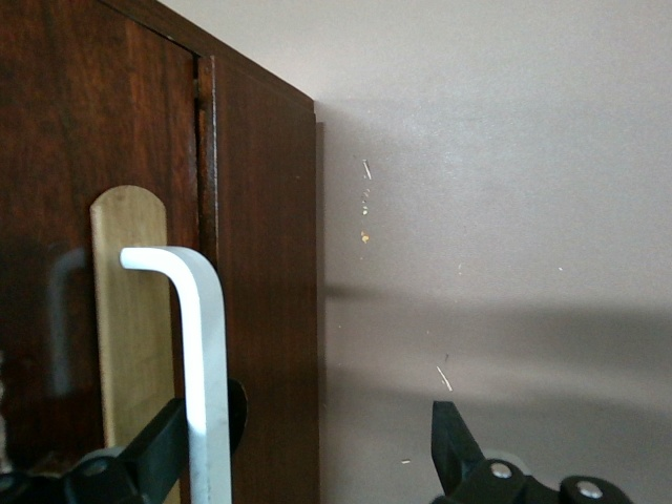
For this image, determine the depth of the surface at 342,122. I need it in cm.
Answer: 26.6
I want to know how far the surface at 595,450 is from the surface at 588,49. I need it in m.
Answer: 0.219
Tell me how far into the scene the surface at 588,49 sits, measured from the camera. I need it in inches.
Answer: 8.3
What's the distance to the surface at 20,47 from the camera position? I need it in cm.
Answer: 10.6
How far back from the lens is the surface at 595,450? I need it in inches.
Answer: 8.9
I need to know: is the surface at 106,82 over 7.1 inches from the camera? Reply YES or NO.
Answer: NO
